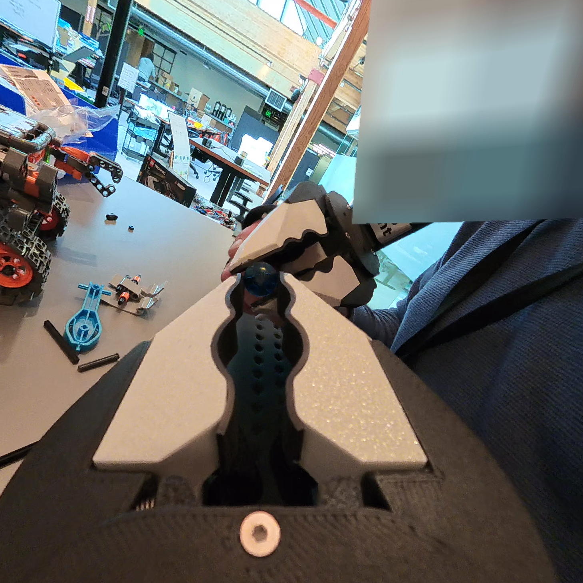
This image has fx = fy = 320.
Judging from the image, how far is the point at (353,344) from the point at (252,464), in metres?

It comes to 0.156 metres.

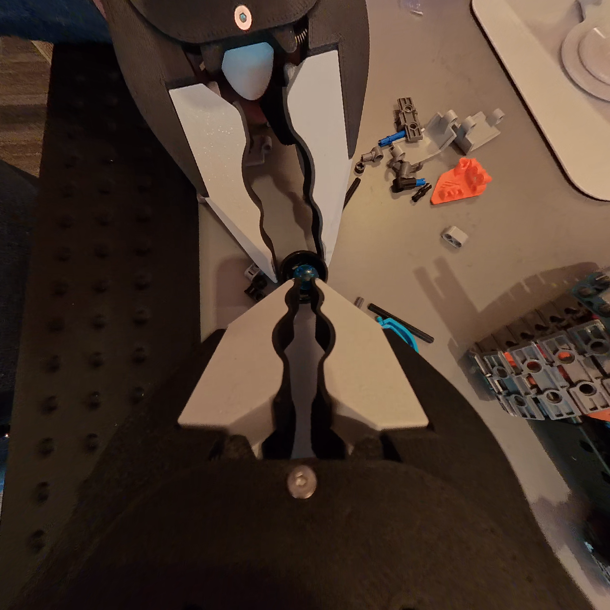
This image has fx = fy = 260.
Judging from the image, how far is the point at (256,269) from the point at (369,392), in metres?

It comes to 0.123 metres.

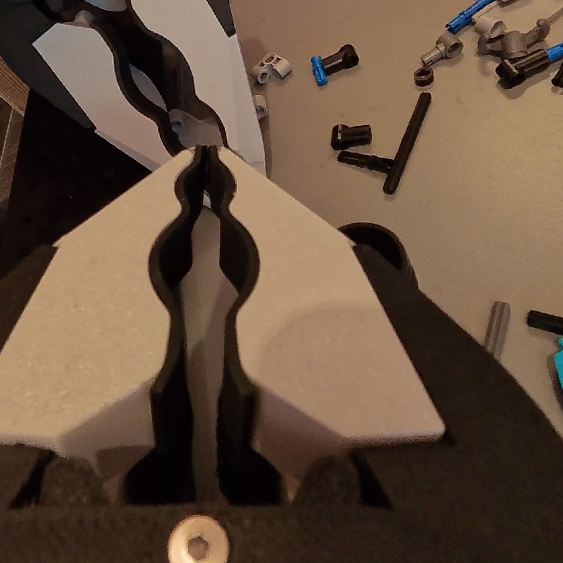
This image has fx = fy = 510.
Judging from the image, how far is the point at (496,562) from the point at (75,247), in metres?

It comes to 0.074 metres.

